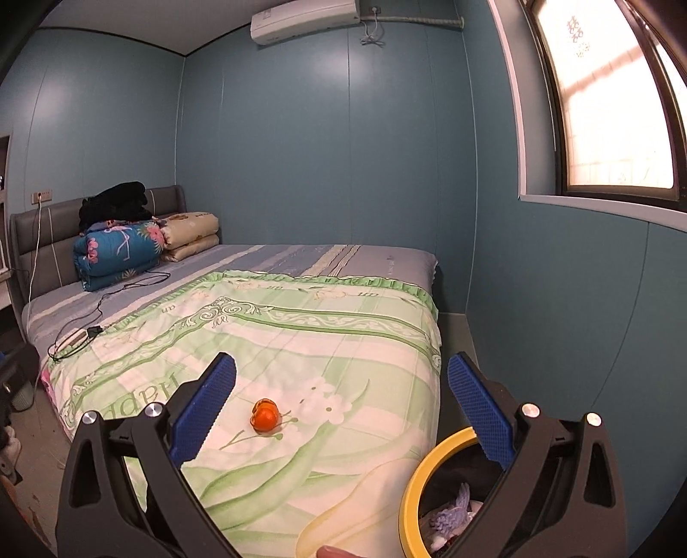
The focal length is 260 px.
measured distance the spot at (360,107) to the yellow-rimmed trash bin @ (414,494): 6.5 ft.
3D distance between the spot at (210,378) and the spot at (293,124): 6.8 ft.
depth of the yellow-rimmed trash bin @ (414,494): 0.7 ft.
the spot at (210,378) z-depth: 0.3 ft.
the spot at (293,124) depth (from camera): 5.7 ft.
